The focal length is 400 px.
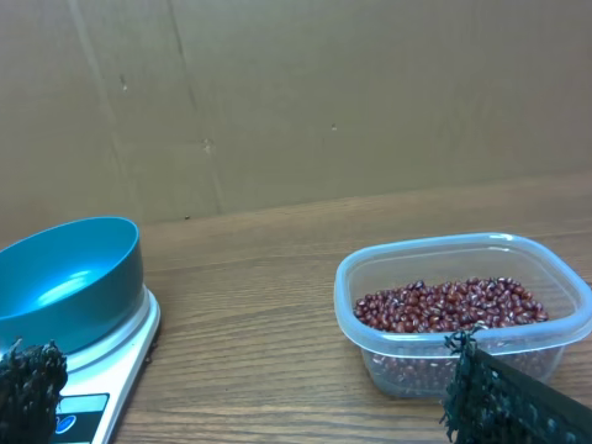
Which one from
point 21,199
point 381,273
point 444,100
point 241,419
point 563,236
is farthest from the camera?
point 21,199

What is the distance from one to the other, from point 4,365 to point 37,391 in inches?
0.41

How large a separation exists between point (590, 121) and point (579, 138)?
2.4 centimetres

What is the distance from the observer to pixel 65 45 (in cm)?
53.8

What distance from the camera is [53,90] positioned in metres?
0.567

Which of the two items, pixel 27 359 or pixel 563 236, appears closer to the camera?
pixel 27 359

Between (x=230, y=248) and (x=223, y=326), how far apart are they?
16.0 cm

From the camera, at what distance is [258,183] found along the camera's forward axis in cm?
61.9

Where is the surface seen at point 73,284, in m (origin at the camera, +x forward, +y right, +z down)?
(0.414, -0.241, 0.068)

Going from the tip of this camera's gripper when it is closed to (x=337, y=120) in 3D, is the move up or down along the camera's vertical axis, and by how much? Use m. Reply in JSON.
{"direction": "up", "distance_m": 0.178}

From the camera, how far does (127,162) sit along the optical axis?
24.09 inches

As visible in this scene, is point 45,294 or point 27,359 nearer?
point 27,359

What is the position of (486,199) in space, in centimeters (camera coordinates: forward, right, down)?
(55.2, 25.1, -3.0)

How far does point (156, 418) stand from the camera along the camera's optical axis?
30.5 centimetres

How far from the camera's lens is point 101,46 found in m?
0.539

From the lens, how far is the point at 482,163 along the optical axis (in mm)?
593

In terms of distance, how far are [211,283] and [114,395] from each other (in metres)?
0.181

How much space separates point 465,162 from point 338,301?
1.295 feet

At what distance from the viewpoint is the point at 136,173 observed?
620 millimetres

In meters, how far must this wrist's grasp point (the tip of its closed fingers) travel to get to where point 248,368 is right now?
0.264

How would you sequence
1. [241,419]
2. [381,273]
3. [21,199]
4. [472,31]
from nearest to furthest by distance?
[241,419] < [381,273] < [472,31] < [21,199]

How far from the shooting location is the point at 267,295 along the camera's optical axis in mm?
430

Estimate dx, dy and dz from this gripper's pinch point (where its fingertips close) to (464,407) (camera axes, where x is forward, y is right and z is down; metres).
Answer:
(0.000, 0.046, 0.008)

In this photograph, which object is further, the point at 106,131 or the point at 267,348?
the point at 106,131

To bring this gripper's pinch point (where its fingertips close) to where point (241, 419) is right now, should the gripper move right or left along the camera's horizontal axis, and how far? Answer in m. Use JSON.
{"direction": "left", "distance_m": 0.033}

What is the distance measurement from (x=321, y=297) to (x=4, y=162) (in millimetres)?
577

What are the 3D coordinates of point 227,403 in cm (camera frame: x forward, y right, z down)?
(31.0, -5.4, 14.3)
